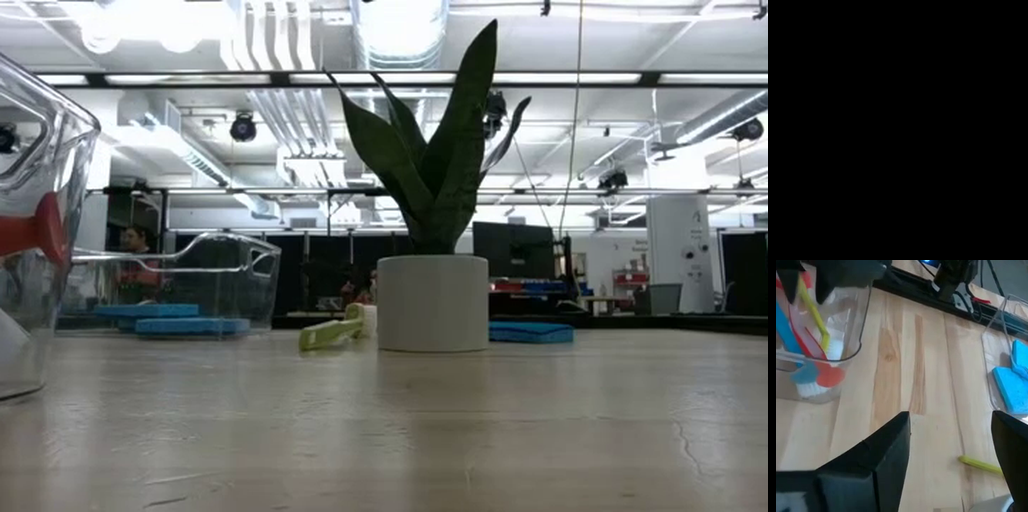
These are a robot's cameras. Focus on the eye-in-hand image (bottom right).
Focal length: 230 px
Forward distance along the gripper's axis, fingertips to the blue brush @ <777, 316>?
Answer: approximately 9.5 in
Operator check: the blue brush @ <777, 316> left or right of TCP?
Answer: left
